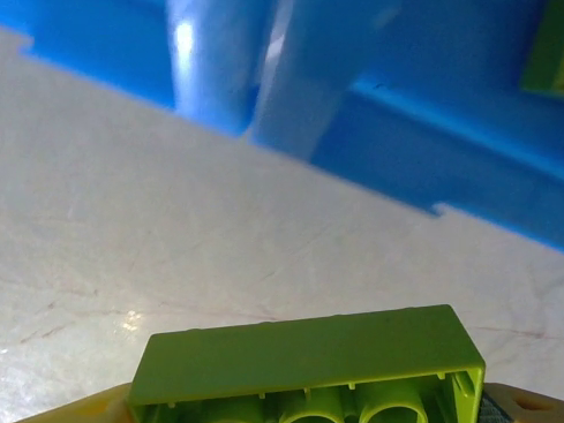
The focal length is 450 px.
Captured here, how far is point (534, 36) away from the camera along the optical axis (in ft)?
0.411

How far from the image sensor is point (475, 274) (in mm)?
151

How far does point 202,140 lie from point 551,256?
122mm

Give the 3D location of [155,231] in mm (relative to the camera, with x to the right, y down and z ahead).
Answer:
(-41, 6, 149)

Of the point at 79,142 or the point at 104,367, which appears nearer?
the point at 79,142

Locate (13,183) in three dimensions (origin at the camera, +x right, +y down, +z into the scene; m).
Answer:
(-0.084, -0.008, 0.146)

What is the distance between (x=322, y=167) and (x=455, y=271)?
88 millimetres

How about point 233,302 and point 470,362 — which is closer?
point 470,362

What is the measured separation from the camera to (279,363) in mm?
82

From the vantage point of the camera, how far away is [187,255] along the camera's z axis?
5.94 inches

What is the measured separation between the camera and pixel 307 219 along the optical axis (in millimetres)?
147

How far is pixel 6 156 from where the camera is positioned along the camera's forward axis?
0.143 meters

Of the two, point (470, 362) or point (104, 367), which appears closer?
point (470, 362)

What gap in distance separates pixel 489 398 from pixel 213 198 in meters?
0.097

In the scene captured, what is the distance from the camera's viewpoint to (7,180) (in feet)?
0.477

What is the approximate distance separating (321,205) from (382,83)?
0.041m

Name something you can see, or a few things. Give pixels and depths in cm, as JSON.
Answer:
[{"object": "lime-green brick", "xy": [306, 405], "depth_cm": 8.2}]

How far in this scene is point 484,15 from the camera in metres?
0.124
